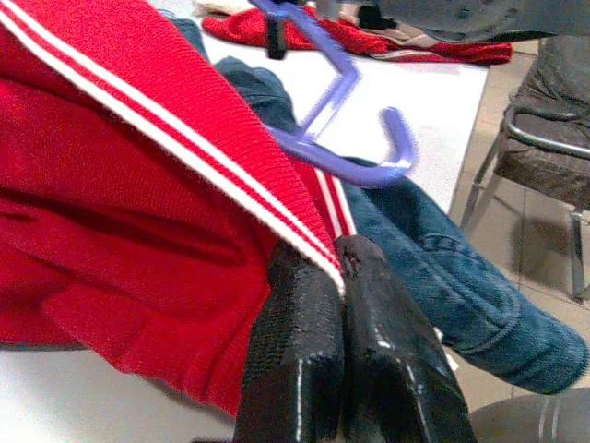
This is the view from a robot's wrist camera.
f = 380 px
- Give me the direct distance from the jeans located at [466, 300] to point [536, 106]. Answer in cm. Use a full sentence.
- The actual distance between the jeans located at [466, 300] and point [536, 106] is close to 111.8 cm.
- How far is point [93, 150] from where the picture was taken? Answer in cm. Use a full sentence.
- The camera's distance to point [93, 150] comes out to 10.8 cm.
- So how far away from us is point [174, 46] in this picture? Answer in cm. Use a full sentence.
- Relative to the camera, point [174, 46] sits at a depth of 8.8 cm.
